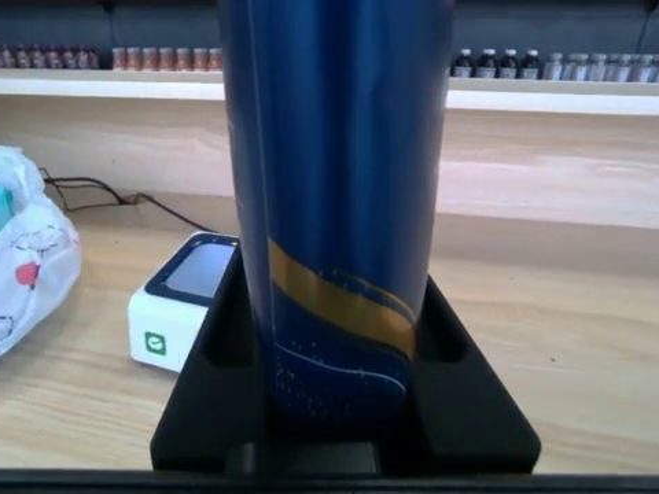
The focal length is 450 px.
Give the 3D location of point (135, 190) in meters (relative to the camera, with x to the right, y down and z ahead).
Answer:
(-0.310, -0.091, 0.688)

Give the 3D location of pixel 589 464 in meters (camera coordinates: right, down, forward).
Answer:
(0.162, 0.137, 0.297)

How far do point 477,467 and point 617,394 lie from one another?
353mm

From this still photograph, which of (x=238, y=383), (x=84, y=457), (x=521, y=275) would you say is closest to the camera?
(x=238, y=383)

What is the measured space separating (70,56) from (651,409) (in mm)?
2335

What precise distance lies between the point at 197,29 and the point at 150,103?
1.640 metres

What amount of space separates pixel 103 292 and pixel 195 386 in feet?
1.351

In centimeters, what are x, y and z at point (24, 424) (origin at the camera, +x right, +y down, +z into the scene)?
(-21.1, 12.3, 29.0)

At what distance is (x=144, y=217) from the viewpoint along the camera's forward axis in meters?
0.596

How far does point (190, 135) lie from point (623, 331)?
56.4 cm

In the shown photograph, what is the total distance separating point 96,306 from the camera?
40.8cm

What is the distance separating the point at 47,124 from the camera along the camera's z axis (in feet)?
2.154

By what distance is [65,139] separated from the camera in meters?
0.666

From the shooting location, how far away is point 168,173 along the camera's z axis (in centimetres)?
67.2

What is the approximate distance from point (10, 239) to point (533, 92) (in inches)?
21.42

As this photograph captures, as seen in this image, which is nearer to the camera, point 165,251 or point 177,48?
point 165,251

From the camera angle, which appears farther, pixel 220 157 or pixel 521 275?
pixel 220 157

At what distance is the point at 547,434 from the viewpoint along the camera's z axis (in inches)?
12.43

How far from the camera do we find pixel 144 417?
0.303 m

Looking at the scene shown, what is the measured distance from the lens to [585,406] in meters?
0.338

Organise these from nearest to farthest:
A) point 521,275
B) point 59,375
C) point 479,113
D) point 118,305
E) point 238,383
point 238,383, point 59,375, point 118,305, point 521,275, point 479,113

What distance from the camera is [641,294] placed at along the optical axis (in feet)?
1.564

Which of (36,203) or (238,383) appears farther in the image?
(36,203)
